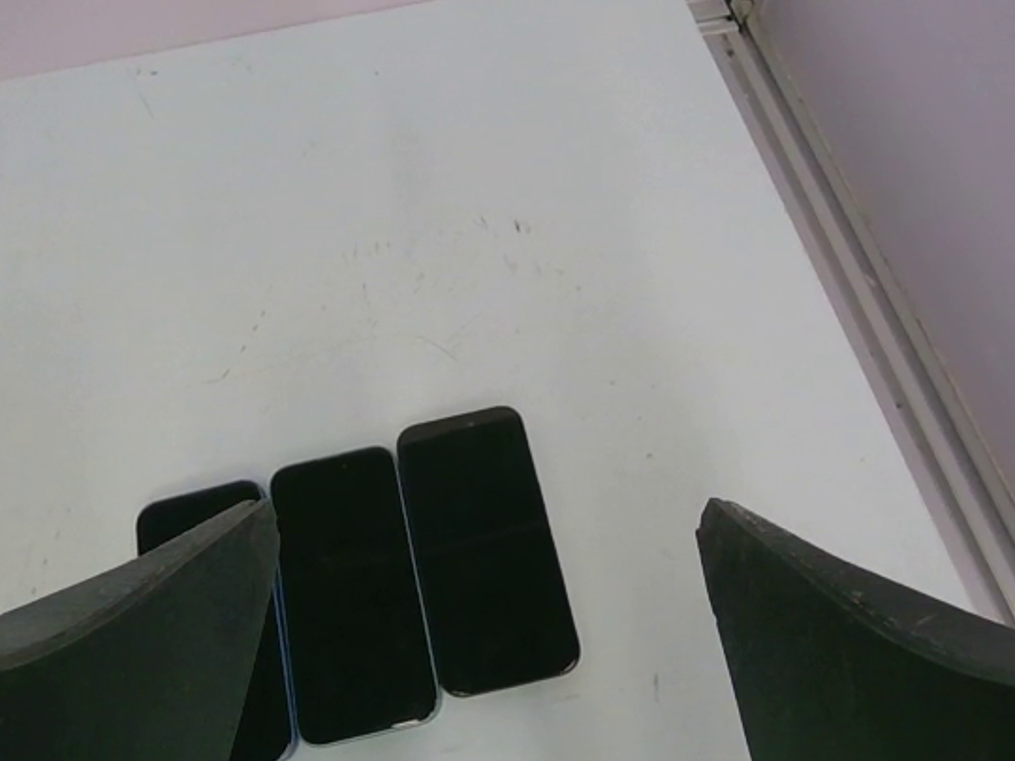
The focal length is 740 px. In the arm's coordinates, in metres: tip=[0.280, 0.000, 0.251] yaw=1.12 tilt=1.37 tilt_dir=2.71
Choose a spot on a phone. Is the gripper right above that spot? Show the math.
Phone: pixel (359, 643)
Spot straight below the gripper: (526, 691)
Offset right in the image ≈ -0.082 m
Offset up in the image ≈ 0.023 m
Image right, in the arm's axes = (cos(yaw), sin(yaw)) = (cos(1.12), sin(1.12)) = (0.436, 0.900)
Image up, in the arm's axes = (-sin(yaw), cos(yaw)) = (-0.900, 0.436)
Move = offset right × image right + offset up × image up = -0.082 × (0.436, 0.900) + 0.023 × (-0.900, 0.436) = (-0.056, -0.064) m
New position = tip + move = (0.280, 0.000) + (-0.056, -0.064) = (0.224, -0.064) m
Distance to move = √((-0.056)² + (-0.064)²) = 0.085 m
Lined up (within 0.02 m)? 0.085 ≥ 0.02, so no
